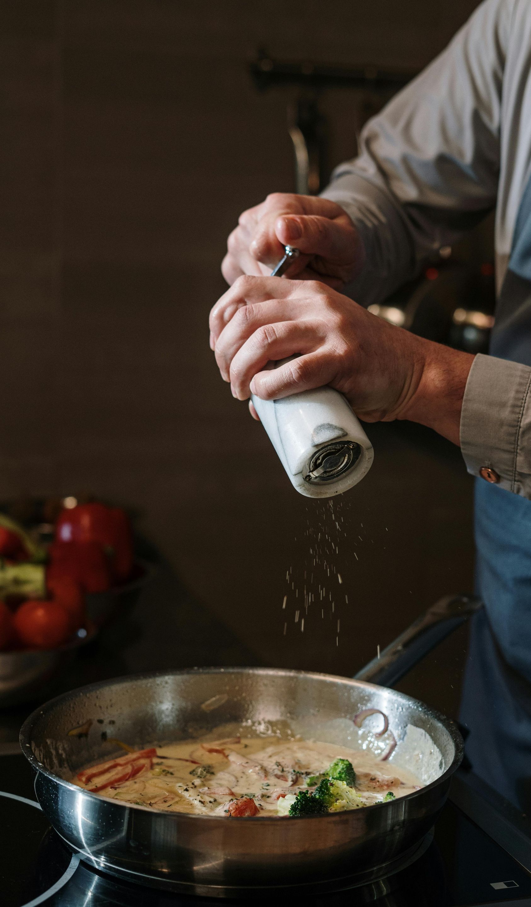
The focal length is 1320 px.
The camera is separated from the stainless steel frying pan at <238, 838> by 0.764 m.
